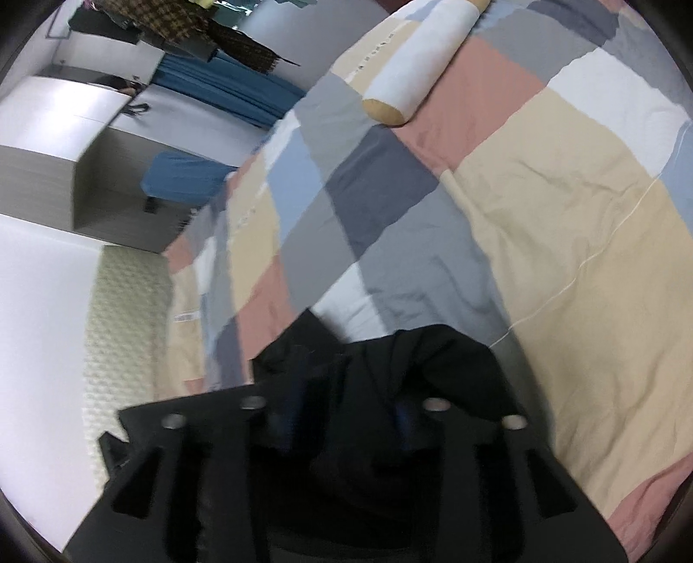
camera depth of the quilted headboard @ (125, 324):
35 in.
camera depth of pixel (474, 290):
9 in.
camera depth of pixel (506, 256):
9 in.
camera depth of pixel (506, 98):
9 in.
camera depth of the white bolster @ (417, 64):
11 in.
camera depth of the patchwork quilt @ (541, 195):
8 in.
